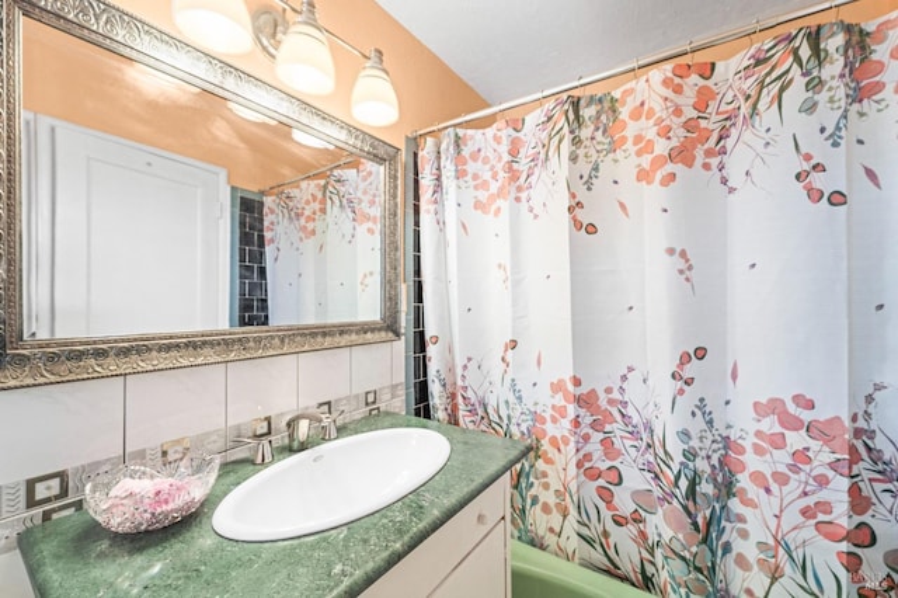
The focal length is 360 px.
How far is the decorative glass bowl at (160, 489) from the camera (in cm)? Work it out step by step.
Opposite edges: (84, 501), (214, 485)
True size ≈ 23.7 cm
Apparent size = √((214 − 84)² + (501 − 485)²) = 131 px
Depth = focal length × true size ÷ apparent size = 360 × 23.7 ÷ 131 = 65.1 cm
